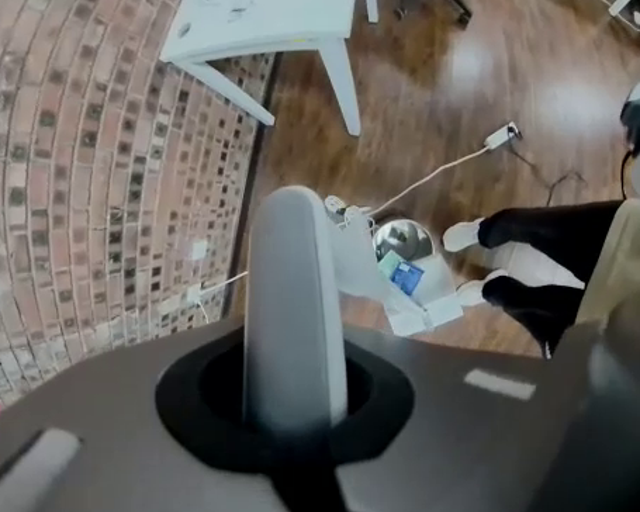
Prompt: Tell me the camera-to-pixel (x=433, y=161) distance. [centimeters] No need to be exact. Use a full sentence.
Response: The distance between the lens and pixel (x=433, y=161) is 95 cm.

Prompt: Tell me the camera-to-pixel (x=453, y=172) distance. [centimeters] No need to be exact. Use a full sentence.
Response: The distance between the lens and pixel (x=453, y=172) is 94 cm.

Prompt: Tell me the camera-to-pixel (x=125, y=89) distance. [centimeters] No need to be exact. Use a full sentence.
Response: The distance between the lens and pixel (x=125, y=89) is 32 cm.

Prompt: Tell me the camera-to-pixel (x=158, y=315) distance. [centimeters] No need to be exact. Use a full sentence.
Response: The distance between the lens and pixel (x=158, y=315) is 80 cm.

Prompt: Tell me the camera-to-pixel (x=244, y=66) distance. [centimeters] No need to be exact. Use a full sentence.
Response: The distance between the lens and pixel (x=244, y=66) is 71 cm.

